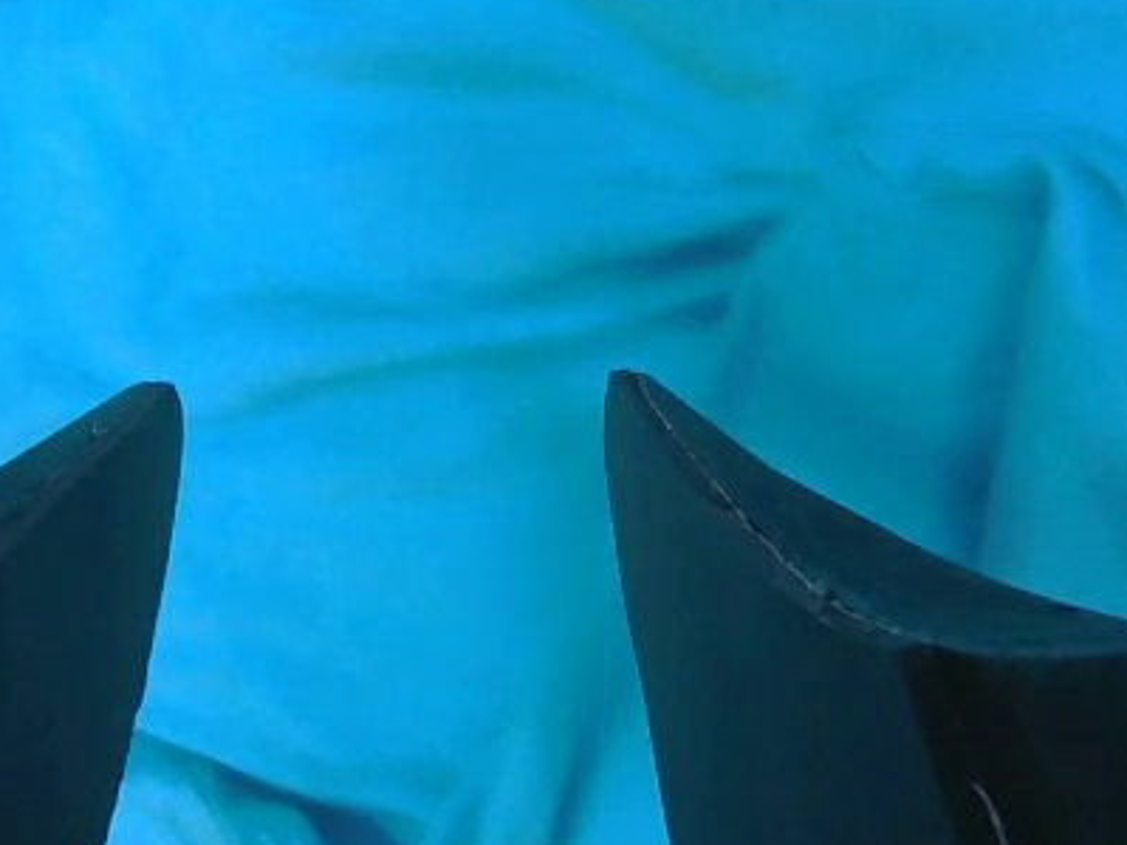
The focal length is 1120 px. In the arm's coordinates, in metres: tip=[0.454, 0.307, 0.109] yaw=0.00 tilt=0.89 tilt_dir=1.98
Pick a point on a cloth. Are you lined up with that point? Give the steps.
Cloth: pixel (408, 4)
Going straight down, the gripper lands at: (563, 334)
Error right in the image ≈ -0.029 m
Error up in the image ≈ 0.062 m
Image right, in the arm's axes = (cos(yaw), sin(yaw)) = (cos(0.00), sin(0.00)) = (1.000, 0.000)
Image up, in the arm's axes = (-sin(yaw), cos(yaw)) = (0.000, 1.000)
Move = error right × image right + error up × image up = -0.029 × (1.000, 0.000) + 0.062 × (0.000, 1.000) = (-0.029, 0.062) m
New position = tip + move = (0.454, 0.307) + (-0.029, 0.062) = (0.425, 0.369) m
Distance to move = √((-0.029)² + 0.062²) = 0.068 m
Lined up (within 0.02 m)? 0.068 ≥ 0.02, so no
